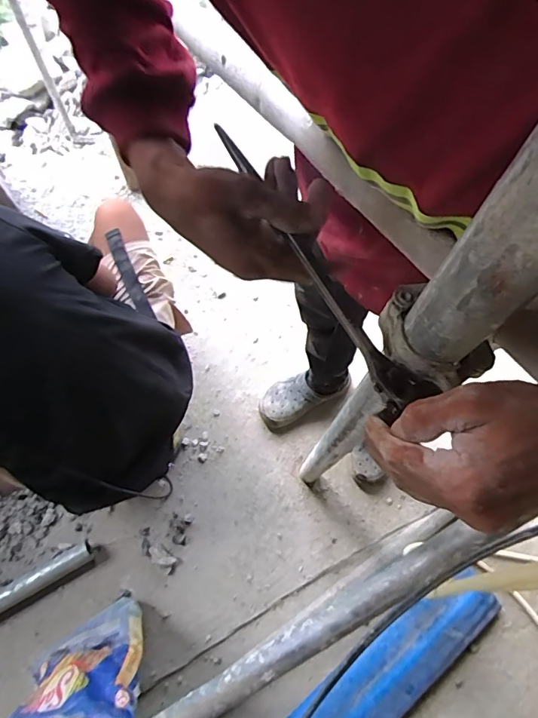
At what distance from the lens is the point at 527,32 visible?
174 millimetres

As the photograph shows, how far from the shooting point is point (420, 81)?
0.220m

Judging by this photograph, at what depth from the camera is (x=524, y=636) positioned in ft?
3.642

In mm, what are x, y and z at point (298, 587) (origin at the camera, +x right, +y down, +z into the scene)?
(72, 554, 1130)

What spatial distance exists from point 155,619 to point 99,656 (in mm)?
199

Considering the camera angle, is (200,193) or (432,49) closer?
(432,49)

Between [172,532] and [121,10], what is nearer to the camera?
[121,10]

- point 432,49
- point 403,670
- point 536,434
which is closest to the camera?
point 432,49

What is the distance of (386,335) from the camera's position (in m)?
0.332

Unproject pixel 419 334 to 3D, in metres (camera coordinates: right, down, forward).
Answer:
(0.095, -0.016, 0.294)

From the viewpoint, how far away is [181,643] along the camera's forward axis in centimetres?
108.0

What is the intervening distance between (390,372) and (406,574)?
1.475 ft

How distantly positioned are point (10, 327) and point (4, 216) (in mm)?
155

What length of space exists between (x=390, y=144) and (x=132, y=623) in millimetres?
1075

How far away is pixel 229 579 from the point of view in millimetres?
1135

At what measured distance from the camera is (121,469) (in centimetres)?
83.6

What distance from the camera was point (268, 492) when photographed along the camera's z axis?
3.962 ft

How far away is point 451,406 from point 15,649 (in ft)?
4.020

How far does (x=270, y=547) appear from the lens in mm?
1163

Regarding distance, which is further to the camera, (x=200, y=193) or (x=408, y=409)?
(x=200, y=193)

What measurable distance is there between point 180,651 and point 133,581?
19.0cm

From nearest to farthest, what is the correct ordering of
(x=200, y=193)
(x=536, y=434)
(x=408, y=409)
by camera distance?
(x=536, y=434) < (x=408, y=409) < (x=200, y=193)

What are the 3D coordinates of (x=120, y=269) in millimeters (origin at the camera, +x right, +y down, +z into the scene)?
(-310, -186, 968)
